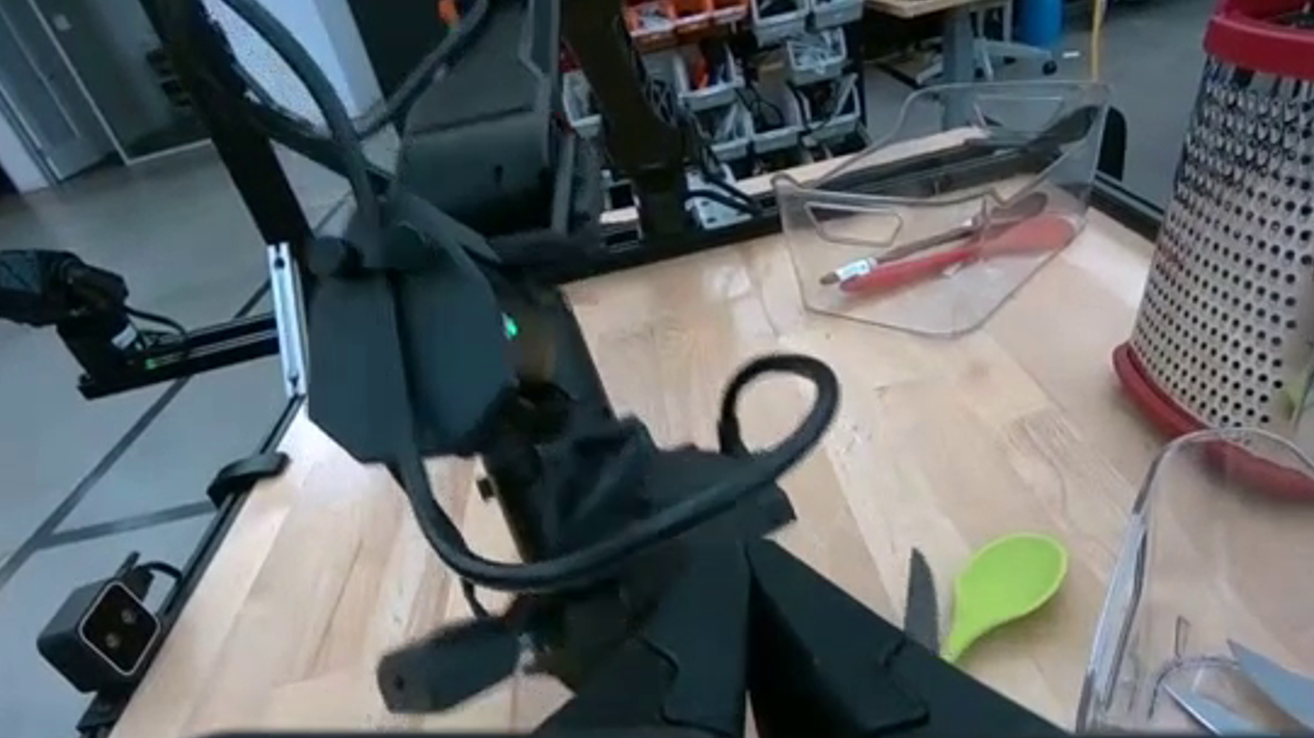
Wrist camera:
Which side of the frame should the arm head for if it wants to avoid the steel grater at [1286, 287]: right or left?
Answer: Left.
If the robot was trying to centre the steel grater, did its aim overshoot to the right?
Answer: No.
